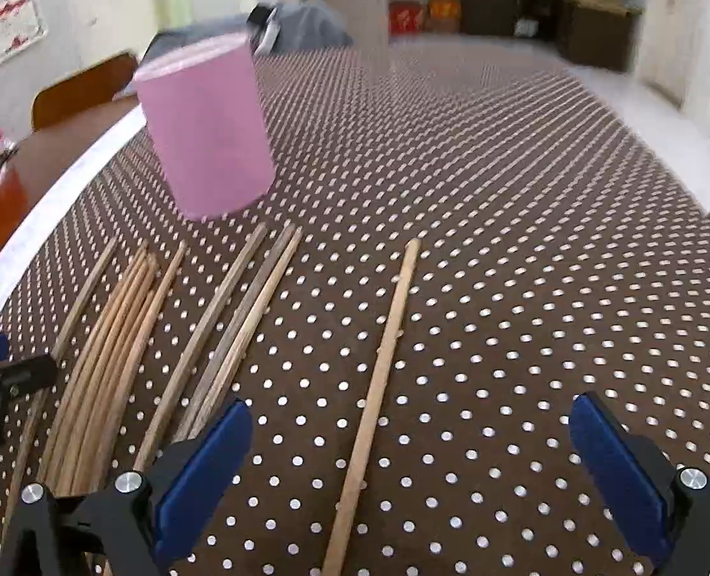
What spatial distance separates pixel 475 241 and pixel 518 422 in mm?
112

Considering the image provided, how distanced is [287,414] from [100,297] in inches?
6.31

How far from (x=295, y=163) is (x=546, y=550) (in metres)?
0.295

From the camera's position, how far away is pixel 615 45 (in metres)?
2.457

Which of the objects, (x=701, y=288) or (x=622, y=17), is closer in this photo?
(x=701, y=288)

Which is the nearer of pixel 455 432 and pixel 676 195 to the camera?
pixel 455 432

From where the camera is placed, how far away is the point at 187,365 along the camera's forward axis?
178 millimetres

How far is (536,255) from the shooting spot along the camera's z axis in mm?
206

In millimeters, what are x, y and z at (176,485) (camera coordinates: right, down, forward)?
(-40, 42, 72)

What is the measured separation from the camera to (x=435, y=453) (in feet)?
0.456

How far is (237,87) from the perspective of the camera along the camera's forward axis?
207mm

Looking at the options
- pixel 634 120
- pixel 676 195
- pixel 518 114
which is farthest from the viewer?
pixel 634 120

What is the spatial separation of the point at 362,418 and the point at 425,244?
11.0 cm

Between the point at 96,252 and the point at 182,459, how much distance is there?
0.246 metres

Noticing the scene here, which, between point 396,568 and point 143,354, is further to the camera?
point 143,354

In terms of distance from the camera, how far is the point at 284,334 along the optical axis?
0.188 metres

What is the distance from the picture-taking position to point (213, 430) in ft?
0.308

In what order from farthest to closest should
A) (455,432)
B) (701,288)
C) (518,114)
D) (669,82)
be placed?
(669,82)
(518,114)
(701,288)
(455,432)

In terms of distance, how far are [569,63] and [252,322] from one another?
3753 mm

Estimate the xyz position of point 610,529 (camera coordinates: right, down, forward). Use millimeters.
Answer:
(90, 91, 103)

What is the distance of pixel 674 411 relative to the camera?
0.128 m

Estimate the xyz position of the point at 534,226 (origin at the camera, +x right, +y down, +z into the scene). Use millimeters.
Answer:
(109, -39, 224)

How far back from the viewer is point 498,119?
0.335 metres
